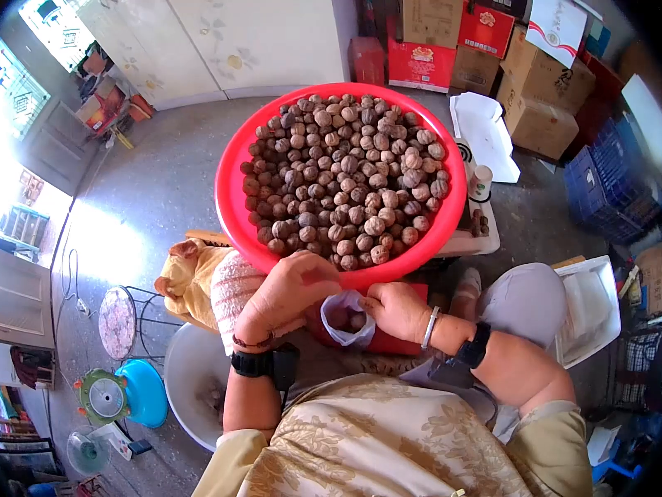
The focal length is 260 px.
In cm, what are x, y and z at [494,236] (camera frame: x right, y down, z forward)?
(43.1, -3.3, 57.2)

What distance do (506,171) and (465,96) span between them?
460 millimetres

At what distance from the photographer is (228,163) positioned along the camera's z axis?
0.527 m

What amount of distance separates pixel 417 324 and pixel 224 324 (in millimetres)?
328

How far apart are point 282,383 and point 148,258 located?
1142 mm

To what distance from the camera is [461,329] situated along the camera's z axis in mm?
290

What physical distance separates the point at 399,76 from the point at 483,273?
3.356 ft

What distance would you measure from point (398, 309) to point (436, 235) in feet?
0.554

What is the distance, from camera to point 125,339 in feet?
2.131

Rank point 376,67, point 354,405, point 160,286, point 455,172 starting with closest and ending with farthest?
point 354,405
point 455,172
point 160,286
point 376,67

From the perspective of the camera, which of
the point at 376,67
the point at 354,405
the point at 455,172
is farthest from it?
the point at 376,67

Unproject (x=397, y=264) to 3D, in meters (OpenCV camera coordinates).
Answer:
(0.106, 0.026, 0.397)

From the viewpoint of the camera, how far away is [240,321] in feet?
1.051

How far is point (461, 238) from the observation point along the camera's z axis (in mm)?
594

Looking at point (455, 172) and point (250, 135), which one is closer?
point (455, 172)

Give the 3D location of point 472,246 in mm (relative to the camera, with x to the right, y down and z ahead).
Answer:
(367, -8, 586)

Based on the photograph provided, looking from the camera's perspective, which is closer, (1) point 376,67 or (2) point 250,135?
(2) point 250,135

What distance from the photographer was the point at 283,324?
438 millimetres

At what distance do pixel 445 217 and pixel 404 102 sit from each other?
0.330m

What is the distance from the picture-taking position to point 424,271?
87.5cm

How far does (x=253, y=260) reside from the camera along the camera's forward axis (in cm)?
44.8

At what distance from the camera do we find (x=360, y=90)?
568 mm

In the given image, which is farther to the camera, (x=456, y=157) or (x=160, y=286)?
(x=160, y=286)
